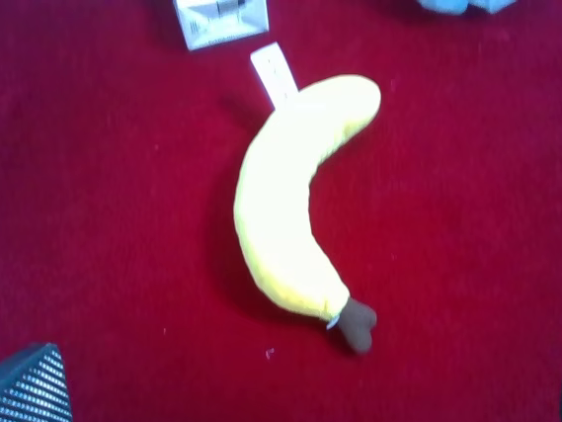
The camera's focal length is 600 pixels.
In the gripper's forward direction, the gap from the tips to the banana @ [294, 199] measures 0.242 metres.
